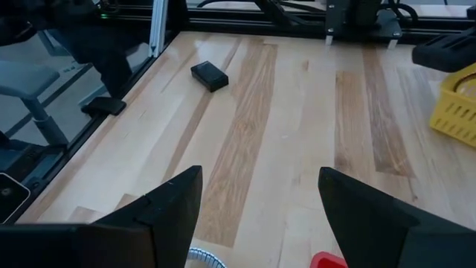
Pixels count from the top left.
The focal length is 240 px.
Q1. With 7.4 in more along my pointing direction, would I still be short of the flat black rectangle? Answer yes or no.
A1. Yes

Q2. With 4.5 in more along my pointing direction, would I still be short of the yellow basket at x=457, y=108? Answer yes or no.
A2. Yes

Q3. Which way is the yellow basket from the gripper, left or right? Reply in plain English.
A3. Aligning the TCP with the yellow basket requires a shift to the right.

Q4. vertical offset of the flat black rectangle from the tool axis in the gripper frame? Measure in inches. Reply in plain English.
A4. In the eye-in-hand camera, the up/down gap between the gripper's aim and the flat black rectangle is 0.4 in up.

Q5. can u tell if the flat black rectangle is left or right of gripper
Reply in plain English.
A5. Measured against the claw, the flat black rectangle lies left.

